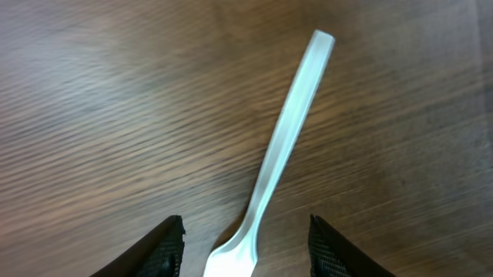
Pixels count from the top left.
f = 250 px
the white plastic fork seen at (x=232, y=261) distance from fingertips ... 52 millimeters.
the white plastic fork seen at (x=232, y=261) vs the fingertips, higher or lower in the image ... Lower.
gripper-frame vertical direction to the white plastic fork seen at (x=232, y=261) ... Down.
